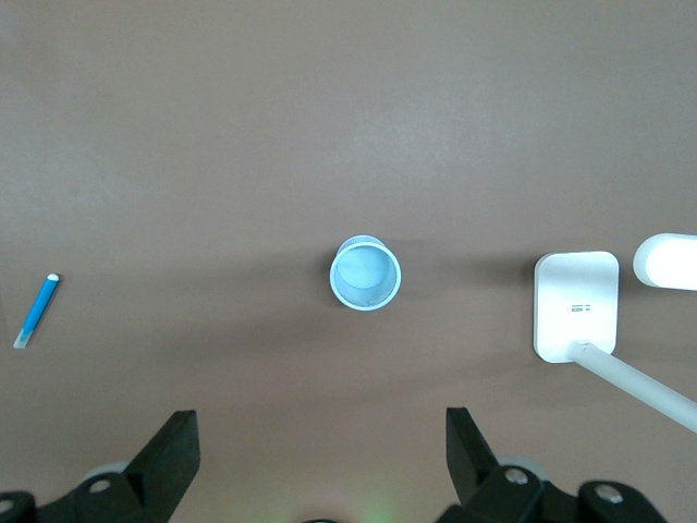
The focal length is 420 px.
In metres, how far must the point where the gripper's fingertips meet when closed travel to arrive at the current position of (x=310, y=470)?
0.592

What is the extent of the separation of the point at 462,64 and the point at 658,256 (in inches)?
15.49

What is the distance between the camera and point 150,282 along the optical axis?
63.6cm

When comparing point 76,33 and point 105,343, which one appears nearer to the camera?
point 76,33

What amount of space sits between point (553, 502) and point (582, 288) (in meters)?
0.590

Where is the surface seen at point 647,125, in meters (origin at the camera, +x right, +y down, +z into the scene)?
(0.418, -0.194, 0.589)

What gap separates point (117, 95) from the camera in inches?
23.33

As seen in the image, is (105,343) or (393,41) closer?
(393,41)

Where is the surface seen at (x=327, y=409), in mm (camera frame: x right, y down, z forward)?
(-38, 231, 666)

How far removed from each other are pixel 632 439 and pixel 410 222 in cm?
50.2

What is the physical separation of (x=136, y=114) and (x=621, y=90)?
2.241ft

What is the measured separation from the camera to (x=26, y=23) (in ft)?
1.898

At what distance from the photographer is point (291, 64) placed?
0.583 m

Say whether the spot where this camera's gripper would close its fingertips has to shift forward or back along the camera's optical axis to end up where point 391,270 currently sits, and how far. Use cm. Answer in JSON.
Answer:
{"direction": "forward", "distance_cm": 40.5}

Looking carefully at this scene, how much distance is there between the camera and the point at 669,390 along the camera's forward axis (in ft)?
1.452

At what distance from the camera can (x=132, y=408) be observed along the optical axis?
2.202ft

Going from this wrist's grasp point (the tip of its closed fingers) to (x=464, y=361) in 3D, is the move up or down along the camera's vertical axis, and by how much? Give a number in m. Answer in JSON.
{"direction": "down", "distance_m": 0.092}

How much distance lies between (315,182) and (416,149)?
5.98 inches

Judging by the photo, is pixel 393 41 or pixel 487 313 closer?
pixel 393 41

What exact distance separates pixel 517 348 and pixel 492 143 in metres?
0.310

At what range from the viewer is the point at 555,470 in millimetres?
678

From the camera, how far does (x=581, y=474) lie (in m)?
0.678

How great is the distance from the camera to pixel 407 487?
2.252 feet

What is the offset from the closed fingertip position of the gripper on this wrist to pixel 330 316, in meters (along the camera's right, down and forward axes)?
(-0.021, 0.021, 0.477)

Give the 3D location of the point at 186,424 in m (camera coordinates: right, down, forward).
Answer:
(-0.054, 0.053, 0.138)
